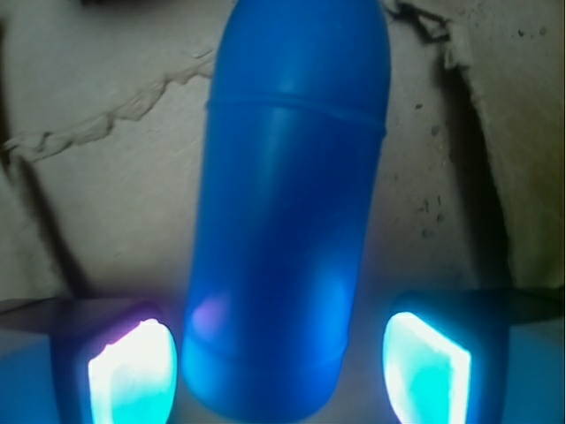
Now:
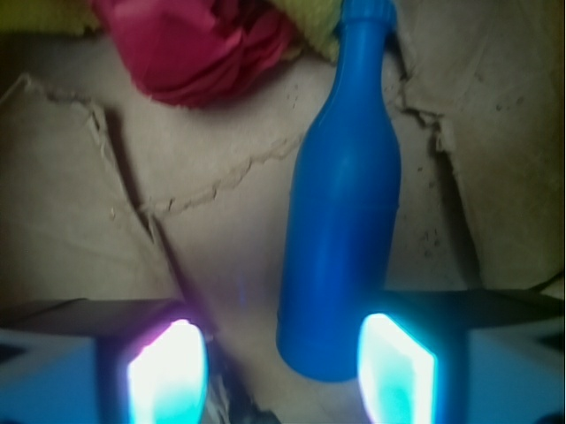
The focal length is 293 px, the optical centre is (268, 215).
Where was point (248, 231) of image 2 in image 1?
[157, 188]
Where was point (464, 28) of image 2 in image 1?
out of view
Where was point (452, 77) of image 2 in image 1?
out of view
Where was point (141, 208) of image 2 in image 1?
[5, 145]
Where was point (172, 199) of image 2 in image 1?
[49, 132]
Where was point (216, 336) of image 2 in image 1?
hidden
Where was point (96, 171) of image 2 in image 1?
out of view
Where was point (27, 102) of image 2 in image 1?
out of view
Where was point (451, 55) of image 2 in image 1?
out of view
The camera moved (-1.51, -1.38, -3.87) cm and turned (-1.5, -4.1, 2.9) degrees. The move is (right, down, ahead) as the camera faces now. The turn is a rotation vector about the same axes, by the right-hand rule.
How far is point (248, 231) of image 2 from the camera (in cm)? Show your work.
Same point in image 1: (157, 188)
Lens distortion: small
With the camera's turn undone = (157, 188) rotated by (1.5, 4.1, -2.9) degrees = (179, 186)
Shift in x = 179 - 248 = -69 px
Pixels from centre = 179 - 268 = -89 px
Depth = (focal length · move right - pixels from centre · move ahead) / shift = (293 · (-1.51) - (-89) · (-3.87)) / (-69) = (-442.43 - 344.43) / (-69) = -786.86 / (-69) = 11.4 cm
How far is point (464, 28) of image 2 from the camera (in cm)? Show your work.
Same point in image 1: out of view, so can't triangulate
Estimated depth ≈ 9.4 cm
